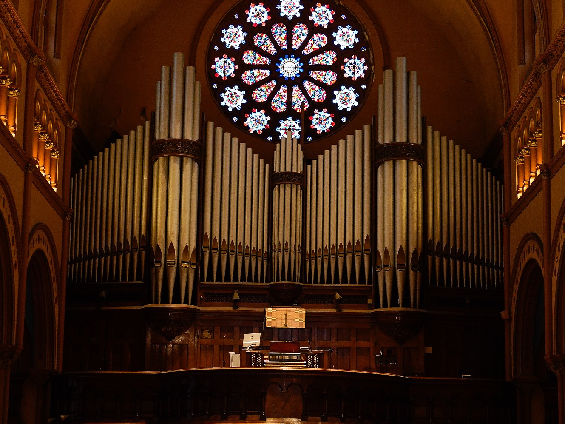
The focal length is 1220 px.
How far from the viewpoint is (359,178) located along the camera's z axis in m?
28.4

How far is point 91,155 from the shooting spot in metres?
30.7

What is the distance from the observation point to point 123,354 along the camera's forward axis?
90.5 feet

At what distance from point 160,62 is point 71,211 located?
5.67 meters

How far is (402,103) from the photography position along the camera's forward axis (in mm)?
28352

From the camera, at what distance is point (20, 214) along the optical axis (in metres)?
23.3

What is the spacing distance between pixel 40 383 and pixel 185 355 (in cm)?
328

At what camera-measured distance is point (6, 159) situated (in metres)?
22.1

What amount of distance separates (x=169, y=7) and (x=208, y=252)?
7737mm

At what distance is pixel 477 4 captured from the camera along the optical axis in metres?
27.7

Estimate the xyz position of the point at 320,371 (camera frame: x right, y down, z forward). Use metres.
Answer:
(0.77, 3.23, 24.62)

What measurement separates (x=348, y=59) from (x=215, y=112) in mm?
3792

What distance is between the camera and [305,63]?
32161 millimetres

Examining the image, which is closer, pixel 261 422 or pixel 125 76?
pixel 261 422

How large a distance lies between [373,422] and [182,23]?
12477 mm

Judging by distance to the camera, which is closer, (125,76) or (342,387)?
(342,387)

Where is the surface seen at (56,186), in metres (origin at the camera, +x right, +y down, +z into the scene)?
(-5.00, -0.55, 26.91)

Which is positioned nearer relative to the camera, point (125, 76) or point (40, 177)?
point (40, 177)

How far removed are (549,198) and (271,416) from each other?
7.03 meters

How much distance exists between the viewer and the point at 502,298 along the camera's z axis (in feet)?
91.7

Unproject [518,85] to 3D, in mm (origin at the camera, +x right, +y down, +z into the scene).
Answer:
(5108, -2737, 26445)
